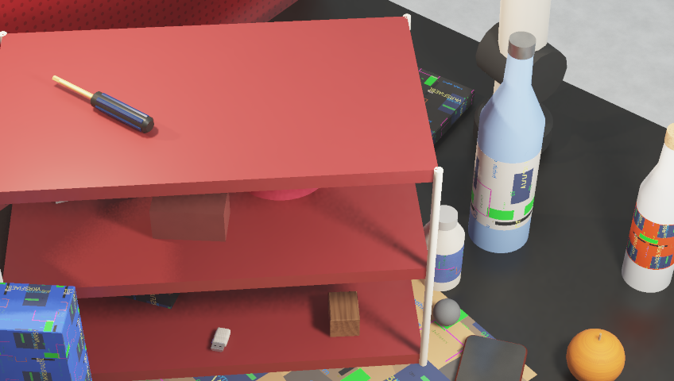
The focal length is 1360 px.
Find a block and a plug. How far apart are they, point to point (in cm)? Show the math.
Block: pixel (343, 313), depth ≈ 154.1 cm
Plug: pixel (220, 339), depth ≈ 154.1 cm
Gap in the image plane ≈ 14.3 cm
Depth gap = 154.1 - 154.1 = 0.0 cm
Total distance = √(gap in the image plane² + depth gap²) = √(14.3² + 0.0²) = 14.3 cm
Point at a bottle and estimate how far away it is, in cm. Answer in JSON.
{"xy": [447, 249], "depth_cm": 158.1}
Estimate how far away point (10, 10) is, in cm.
163.6
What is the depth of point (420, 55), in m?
1.968
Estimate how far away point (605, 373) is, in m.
1.491
